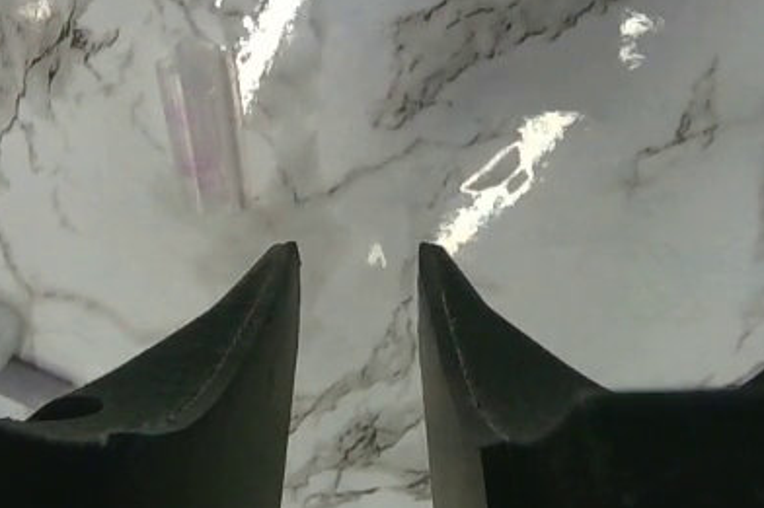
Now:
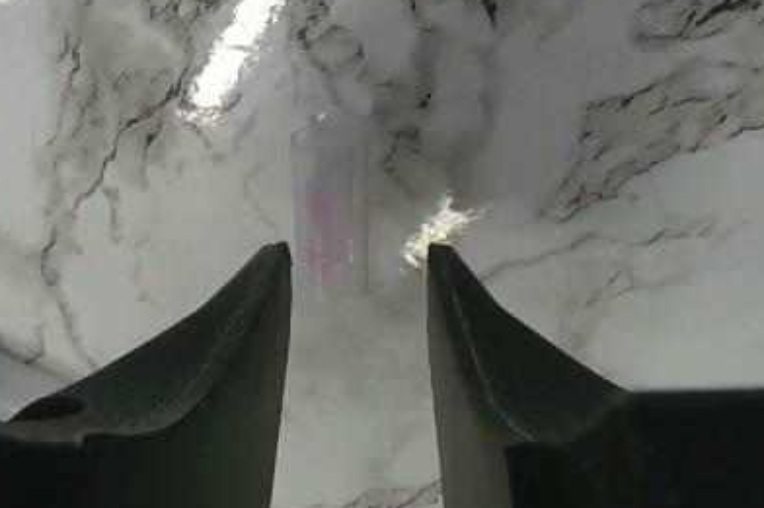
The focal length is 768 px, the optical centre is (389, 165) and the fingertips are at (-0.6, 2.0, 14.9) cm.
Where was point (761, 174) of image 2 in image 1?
[548, 75]
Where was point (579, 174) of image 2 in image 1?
[401, 84]
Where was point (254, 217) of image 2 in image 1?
[144, 141]
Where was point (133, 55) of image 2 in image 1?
[29, 1]
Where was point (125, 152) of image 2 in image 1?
[33, 89]
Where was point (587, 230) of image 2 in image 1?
[416, 136]
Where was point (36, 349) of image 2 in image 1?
out of view
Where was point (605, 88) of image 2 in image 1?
[407, 5]
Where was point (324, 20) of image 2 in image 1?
out of view
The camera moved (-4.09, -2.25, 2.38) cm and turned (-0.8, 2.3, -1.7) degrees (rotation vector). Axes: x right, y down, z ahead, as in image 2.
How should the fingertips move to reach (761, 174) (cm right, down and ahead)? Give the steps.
In image 1: (548, 75)
Lens distortion: small
Corrected for the turn = (548, 75) rotated by (0.8, -2.3, 1.7) degrees = (519, 69)
Disparity in x = 519 - 761 = -242 px
Pixels from centre = 519 - 389 = 130 px
Depth = (focal length * move right - pixels from centre * move ahead) / disparity = (768 * (-4.09) - 130 * 2.38) / (-242) = (-3141.12 - 309.4) / (-242) = -3450.52 / (-242) = 14.3 cm
Right of the camera = (x - centre x) * depth / focal length = (761 - 389) * 14.3 / 768 = 6.9 cm
Down from the camera = (y - centre y) * depth / focal length = (174 - 165) * 14.3 / 768 = 0.2 cm
From the fingertips = (right, down, depth) - fingertips = (6.9, 0.2, 14.3) - (-0.6, 2.0, 14.9) = (7.5, -1.8, -0.6) cm
Would the fingertips close on that exact spot? no
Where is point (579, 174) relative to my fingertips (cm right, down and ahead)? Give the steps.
In image 1: (401, 84)
Lens distortion: small
Corrected for the turn = (401, 84) rotated by (0.8, -2.3, 1.7) degrees = (373, 73)
Disparity in x = 373 - 579 = -206 px
Pixels from centre = 373 - 389 = -16 px
Depth = (focal length * move right - pixels from centre * move ahead) / disparity = (768 * (-4.09) - (-16) * 2.38) / (-206) = (-3141.12 - (-38.08)) / (-206) = -3103.04 / (-206) = 15.1 cm
Right of the camera = (x - centre x) * depth / focal length = (579 - 389) * 15.1 / 768 = 3.7 cm
Down from the camera = (y - centre y) * depth / focal length = (174 - 165) * 15.1 / 768 = 0.2 cm
From the fingertips = (right, down, depth) - fingertips = (3.7, 0.2, 15.1) - (-0.6, 2.0, 14.9) = (4.3, -1.8, 0.2) cm
Would the fingertips close on that exact spot? maybe
